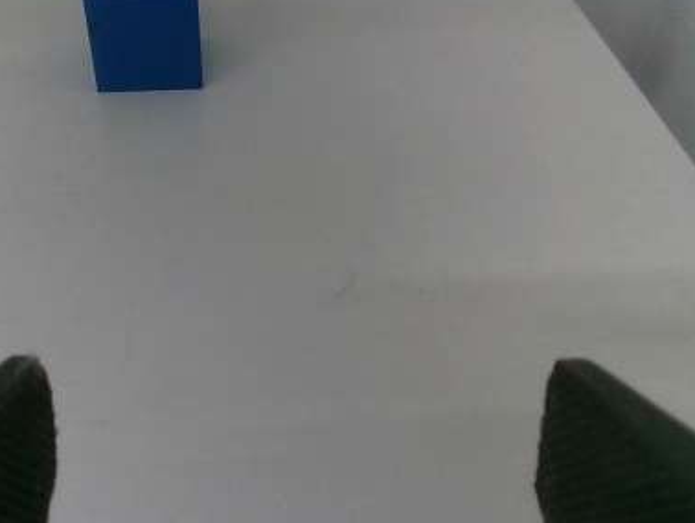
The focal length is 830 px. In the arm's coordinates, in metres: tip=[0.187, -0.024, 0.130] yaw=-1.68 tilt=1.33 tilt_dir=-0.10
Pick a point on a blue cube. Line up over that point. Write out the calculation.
Blue cube: pixel (144, 17)
Where the gripper would land: below the image
Offset right in the image ≈ -0.059 m
Offset up in the image ≈ 0.270 m
Image right, in the arm's axes = (cos(yaw), sin(yaw)) = (cos(-1.68), sin(-1.68)) = (-0.109, -0.994)
Image up, in the arm's axes = (-sin(yaw), cos(yaw)) = (0.994, -0.109)
Move = offset right · image right + offset up · image up = -0.059 · (-0.109, -0.994) + 0.270 · (0.994, -0.109) = (0.275, 0.029) m
New position = tip + move = (0.187, -0.024) + (0.275, 0.029) = (0.462, 0.005) m
Distance to move = √(0.275² + 0.029²) = 0.277 m
Lined up to begin with (within 0.02 m)? 0.277 ≥ 0.02, so no
